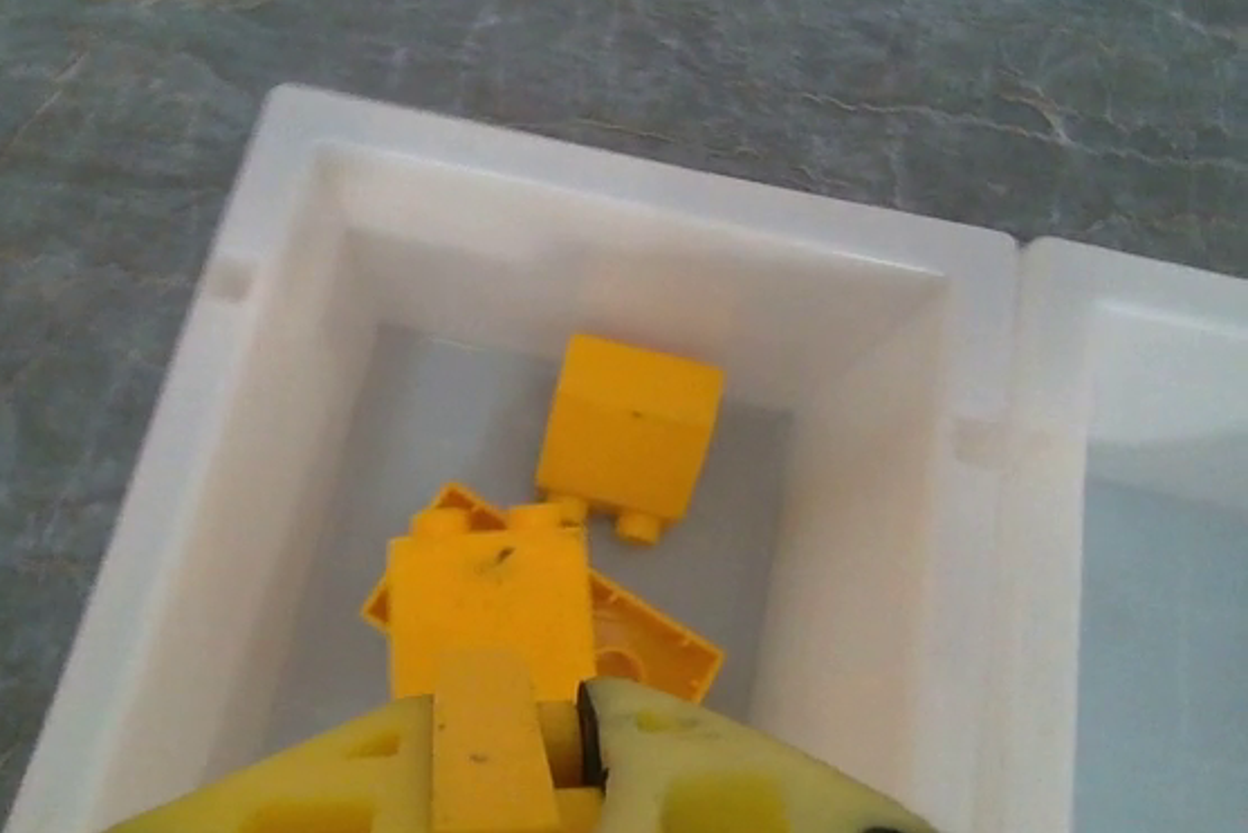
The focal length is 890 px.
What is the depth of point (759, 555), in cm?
19.7
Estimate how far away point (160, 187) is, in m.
0.223
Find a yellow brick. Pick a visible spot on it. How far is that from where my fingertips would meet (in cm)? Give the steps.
Where the fingertips would meet: pixel (530, 735), depth ≈ 9.4 cm
Yellow brick: pixel (488, 623), depth ≈ 13.8 cm
Forward = object depth - fingertip depth = 13.8 - 9.4 = 4.4 cm
Right of the fingertips ≈ -0.6 cm
Down from the fingertips ≈ -0.1 cm
Total distance = √(forward² + right² + down²) = √(4.4² + (-0.6)² + (-0.1)²) = 4.4 cm
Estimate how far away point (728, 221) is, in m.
0.136
